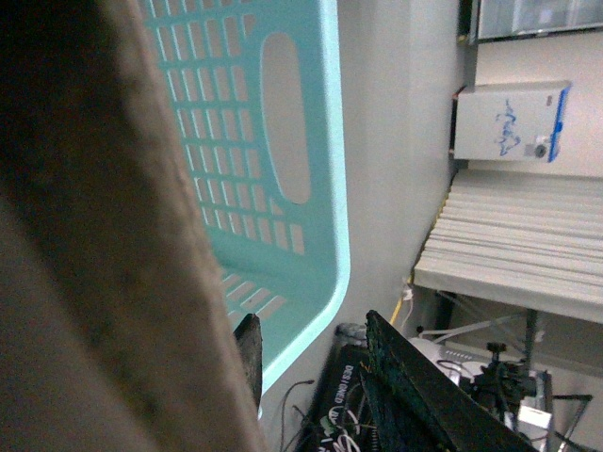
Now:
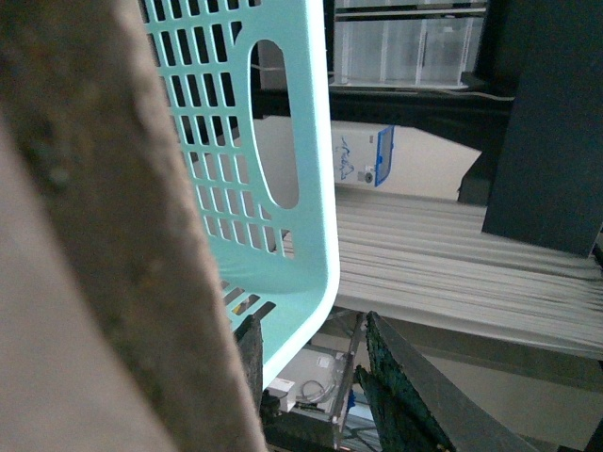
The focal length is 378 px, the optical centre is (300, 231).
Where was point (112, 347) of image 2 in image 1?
on the gripper
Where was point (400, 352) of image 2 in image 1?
on the gripper
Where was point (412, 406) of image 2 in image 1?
on the gripper
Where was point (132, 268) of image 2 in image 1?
on the gripper
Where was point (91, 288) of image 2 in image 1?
on the gripper
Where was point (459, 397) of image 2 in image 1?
on the gripper
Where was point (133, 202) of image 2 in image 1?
on the gripper
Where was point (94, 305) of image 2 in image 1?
on the gripper
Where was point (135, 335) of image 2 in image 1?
on the gripper
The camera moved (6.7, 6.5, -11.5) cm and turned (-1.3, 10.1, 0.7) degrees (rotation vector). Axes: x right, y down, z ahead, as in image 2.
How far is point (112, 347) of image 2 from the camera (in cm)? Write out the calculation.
Same point in image 1: it moves with the camera, so can't triangulate
Estimated depth ~ 4.8 cm
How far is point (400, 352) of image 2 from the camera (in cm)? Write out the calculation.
Same point in image 1: it moves with the camera, so can't triangulate
Estimated depth ~ 7.8 cm
